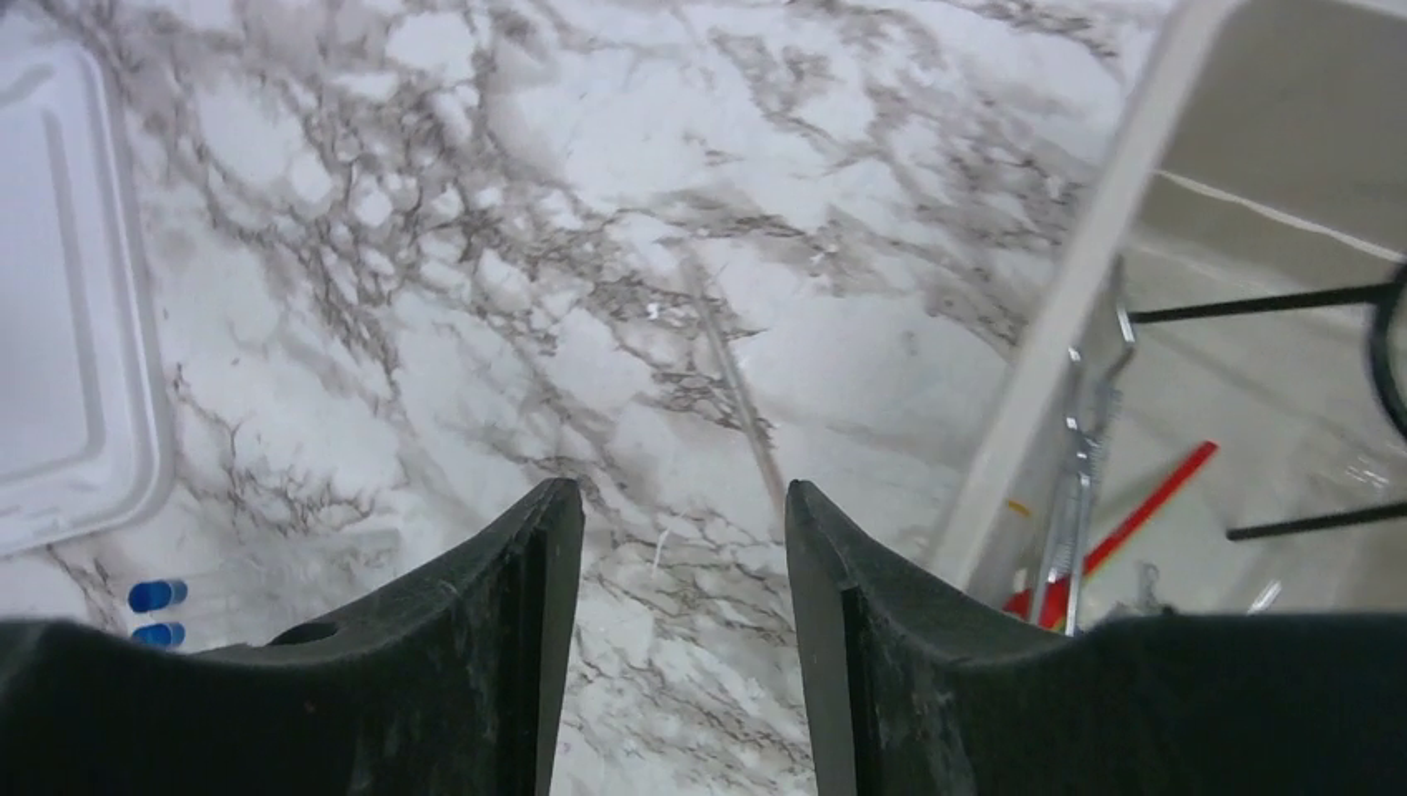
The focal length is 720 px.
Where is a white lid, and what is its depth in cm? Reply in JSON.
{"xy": [85, 440], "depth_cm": 39.6}
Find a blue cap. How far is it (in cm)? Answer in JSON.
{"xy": [153, 596], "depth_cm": 29.9}
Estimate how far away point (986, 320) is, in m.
0.345
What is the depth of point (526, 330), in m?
0.378
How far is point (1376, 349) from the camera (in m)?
0.311
